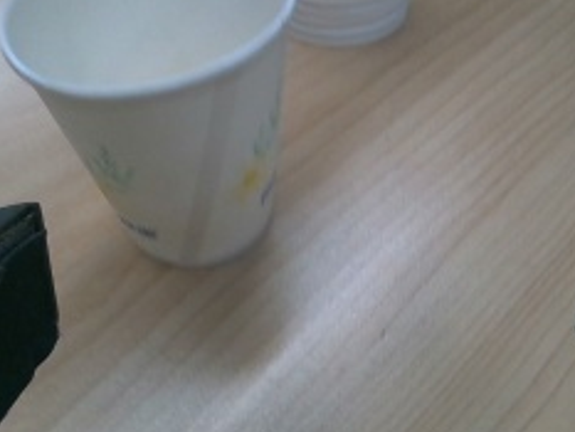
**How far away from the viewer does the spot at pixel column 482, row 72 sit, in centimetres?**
23.8 centimetres.

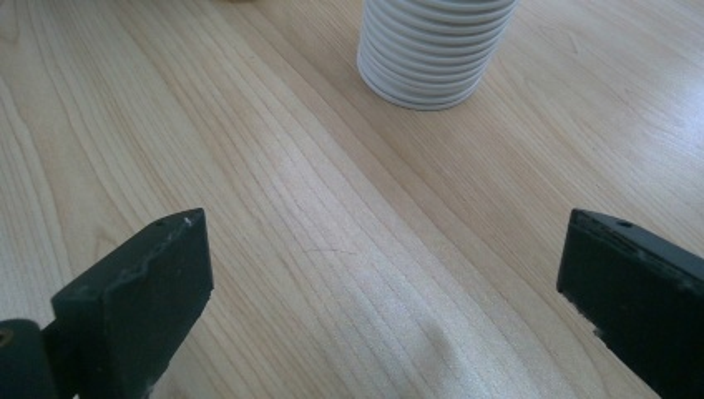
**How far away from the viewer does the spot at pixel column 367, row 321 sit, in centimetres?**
14.0 centimetres.

